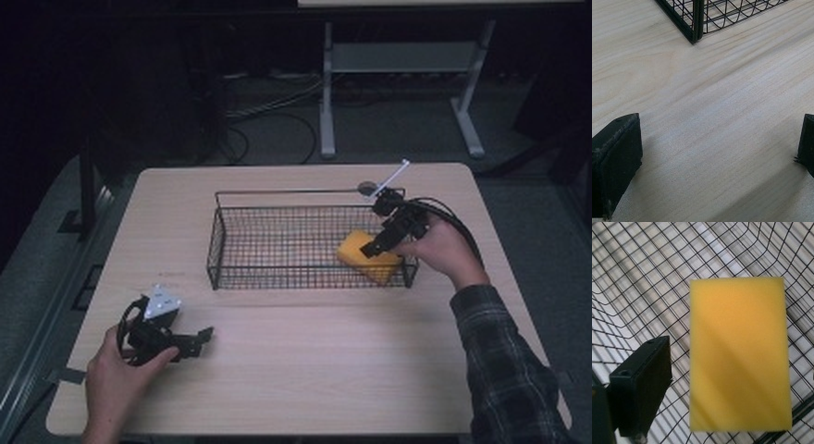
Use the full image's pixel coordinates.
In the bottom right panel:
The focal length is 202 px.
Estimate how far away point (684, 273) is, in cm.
18.6
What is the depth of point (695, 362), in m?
0.139
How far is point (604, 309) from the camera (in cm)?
18.1
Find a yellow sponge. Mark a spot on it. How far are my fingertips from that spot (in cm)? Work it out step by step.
Where the fingertips would meet: pixel (738, 344), depth ≈ 11.2 cm
Yellow sponge: pixel (739, 354), depth ≈ 13.8 cm
Forward = object depth - fingertip depth = 13.8 - 11.2 = 2.6 cm
Right of the fingertips ≈ 0.2 cm
Down from the fingertips ≈ 0.8 cm
Distance = sqrt(forward^2 + right^2 + down^2) = sqrt(2.6^2 + 0.2^2 + 0.8^2) = 2.7 cm
